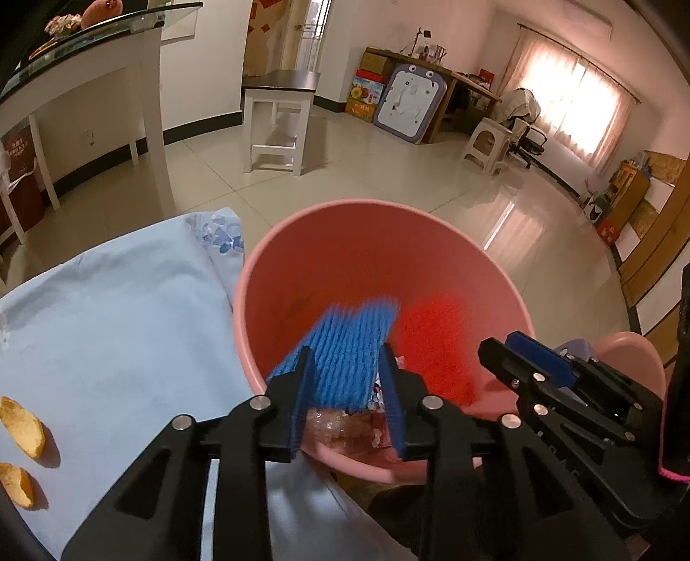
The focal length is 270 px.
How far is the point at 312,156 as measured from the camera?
1411 millimetres

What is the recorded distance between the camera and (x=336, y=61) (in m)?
1.851

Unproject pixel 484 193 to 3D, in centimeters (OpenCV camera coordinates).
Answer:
(102.4, -67.0, 168.5)

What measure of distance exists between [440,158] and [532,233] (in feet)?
3.092

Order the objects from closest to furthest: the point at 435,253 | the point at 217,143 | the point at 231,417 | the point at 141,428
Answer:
the point at 231,417, the point at 141,428, the point at 435,253, the point at 217,143

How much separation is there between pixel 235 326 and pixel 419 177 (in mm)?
1656

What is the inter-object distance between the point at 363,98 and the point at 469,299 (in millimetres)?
2500

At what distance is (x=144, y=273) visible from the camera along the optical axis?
16.4cm

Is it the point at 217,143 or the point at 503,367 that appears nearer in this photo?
the point at 503,367

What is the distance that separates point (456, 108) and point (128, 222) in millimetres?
3880

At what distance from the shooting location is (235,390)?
5.17 inches

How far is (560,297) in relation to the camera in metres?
1.166

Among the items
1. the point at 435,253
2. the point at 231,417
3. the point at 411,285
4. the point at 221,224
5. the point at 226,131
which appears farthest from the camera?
the point at 226,131

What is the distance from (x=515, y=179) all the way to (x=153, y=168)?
9.860 feet

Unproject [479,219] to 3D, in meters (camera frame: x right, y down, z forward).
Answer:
(0.799, -0.389, 1.405)

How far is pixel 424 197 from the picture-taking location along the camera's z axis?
1.376 metres

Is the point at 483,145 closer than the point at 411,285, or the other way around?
the point at 411,285

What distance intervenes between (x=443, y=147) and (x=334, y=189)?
1551 millimetres

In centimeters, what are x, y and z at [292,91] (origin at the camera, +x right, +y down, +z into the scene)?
(-22.5, -80.9, 88.1)

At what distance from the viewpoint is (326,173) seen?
1.304 m

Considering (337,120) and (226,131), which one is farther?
(337,120)

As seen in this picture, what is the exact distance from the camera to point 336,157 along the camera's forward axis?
1458 millimetres

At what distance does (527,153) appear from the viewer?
3.052 metres
